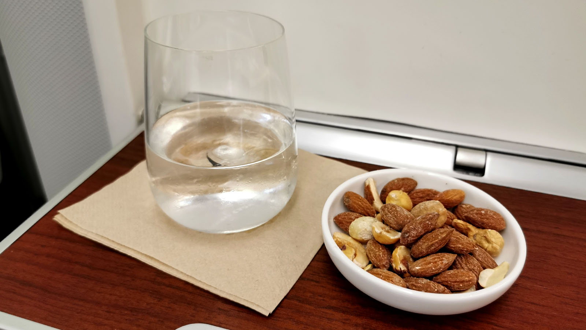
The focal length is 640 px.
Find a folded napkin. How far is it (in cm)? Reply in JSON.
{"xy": [214, 253], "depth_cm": 31.8}
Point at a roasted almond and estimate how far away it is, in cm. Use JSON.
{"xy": [431, 265], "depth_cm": 28.5}
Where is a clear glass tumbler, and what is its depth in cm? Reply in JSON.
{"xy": [218, 118], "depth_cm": 34.1}
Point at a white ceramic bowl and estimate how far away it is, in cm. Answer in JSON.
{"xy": [413, 296], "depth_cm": 26.6}
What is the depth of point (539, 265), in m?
0.316
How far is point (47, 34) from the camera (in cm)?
43.5
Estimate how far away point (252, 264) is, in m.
0.312
